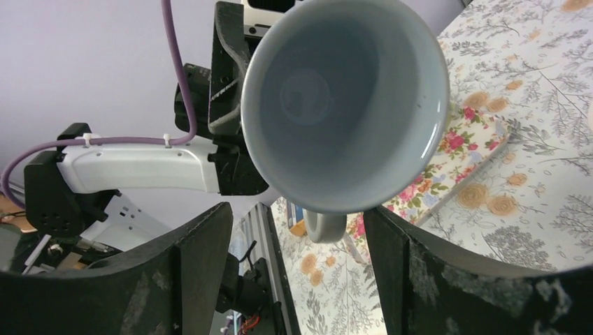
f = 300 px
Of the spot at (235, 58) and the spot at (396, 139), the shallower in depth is the spot at (396, 139).
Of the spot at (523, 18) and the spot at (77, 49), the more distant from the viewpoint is the spot at (77, 49).
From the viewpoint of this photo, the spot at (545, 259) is 31 cm away.
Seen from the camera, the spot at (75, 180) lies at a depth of 35 cm.
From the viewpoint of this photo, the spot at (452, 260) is 7 cm away.
